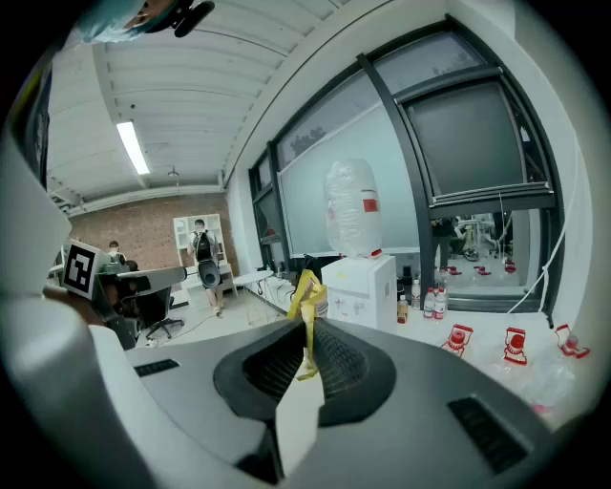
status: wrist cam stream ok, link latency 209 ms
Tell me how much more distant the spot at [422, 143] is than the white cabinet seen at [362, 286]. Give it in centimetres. 11 centimetres
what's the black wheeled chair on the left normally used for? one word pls Sitting
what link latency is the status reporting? The reported link latency is 209 ms.
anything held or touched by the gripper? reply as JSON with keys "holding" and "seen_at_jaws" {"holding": "unclear", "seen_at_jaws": "yellow strip-like piece"}
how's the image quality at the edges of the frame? It's a fisheye view with strong distortion and dark corners.
